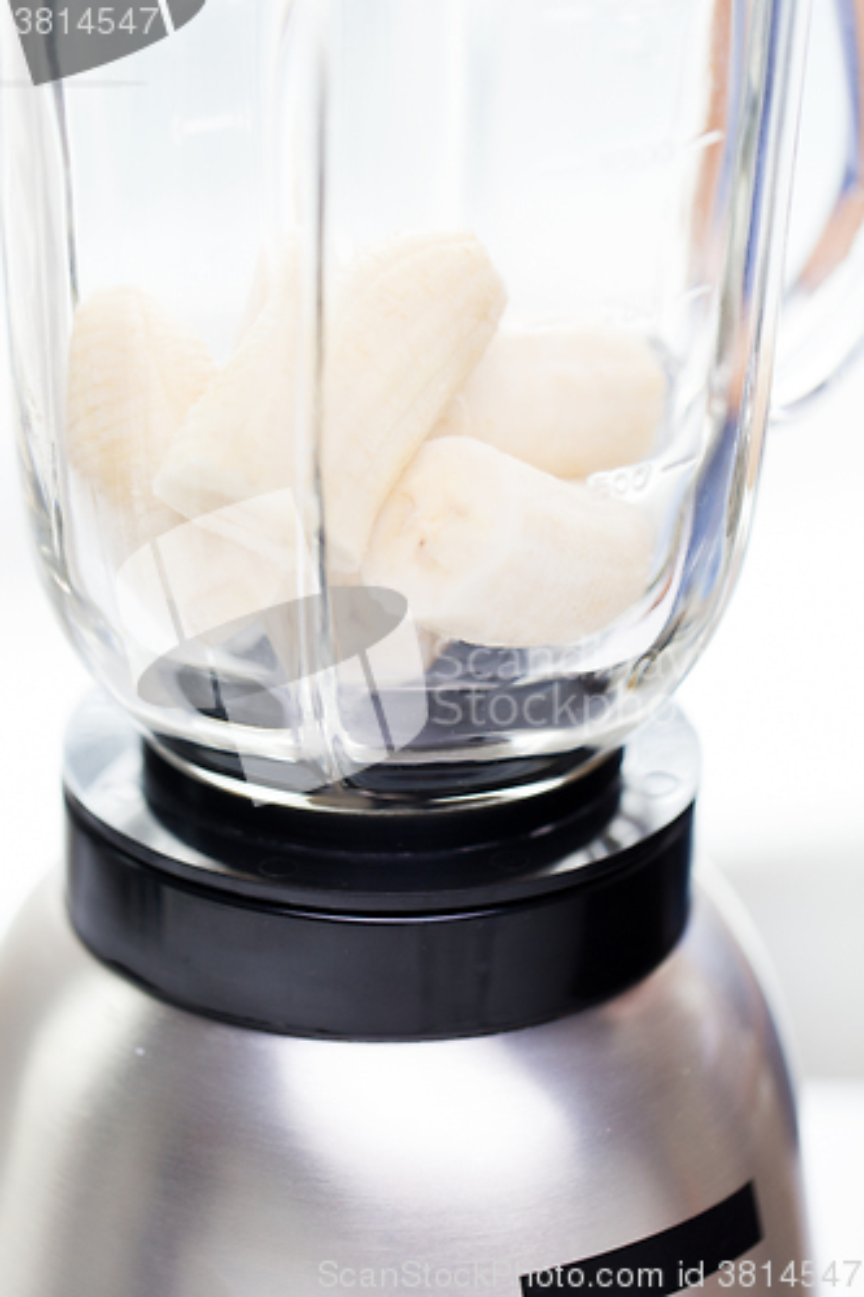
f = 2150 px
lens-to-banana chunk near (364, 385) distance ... 0.369 m
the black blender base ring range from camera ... 0.389 m
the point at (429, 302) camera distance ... 0.372 m
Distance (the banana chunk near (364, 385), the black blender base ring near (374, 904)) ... 0.093 m
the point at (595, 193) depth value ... 0.391 m
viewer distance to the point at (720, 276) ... 0.399 m
